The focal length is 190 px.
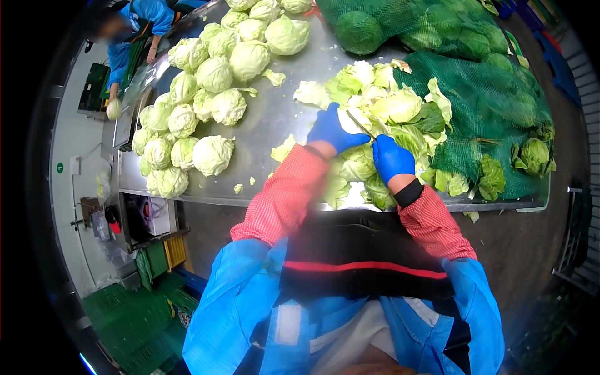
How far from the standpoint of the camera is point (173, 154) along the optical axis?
0.49m

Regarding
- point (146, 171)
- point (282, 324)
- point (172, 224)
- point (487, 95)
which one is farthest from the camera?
point (172, 224)

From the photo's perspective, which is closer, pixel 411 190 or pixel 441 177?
pixel 411 190

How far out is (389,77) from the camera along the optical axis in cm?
46.3

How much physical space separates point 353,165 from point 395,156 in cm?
11.2

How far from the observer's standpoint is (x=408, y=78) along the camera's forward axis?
44.0cm

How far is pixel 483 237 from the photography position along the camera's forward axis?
104.8cm

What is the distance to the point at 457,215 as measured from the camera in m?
1.17

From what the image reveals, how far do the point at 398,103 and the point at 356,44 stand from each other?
0.656 ft

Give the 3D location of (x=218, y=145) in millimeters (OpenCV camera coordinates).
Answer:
(-296, -119, 489)

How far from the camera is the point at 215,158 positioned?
48.1 centimetres

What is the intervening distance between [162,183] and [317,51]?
0.69 meters

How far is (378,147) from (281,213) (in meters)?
0.23

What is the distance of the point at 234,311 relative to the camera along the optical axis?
0.16 metres

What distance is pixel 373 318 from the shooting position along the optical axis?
0.15 m

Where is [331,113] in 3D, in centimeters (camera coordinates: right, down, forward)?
(2.3, -16.2, 41.0)

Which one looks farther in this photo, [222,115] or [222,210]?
[222,210]

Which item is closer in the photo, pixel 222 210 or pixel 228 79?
pixel 228 79

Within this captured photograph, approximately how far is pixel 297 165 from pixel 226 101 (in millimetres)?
335

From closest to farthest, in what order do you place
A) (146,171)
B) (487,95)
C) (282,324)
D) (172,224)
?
(282,324) < (487,95) < (146,171) < (172,224)

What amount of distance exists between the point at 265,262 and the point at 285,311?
85 mm

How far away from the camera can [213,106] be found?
472 mm

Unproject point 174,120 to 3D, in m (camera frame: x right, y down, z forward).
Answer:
(-0.451, -0.201, 0.436)
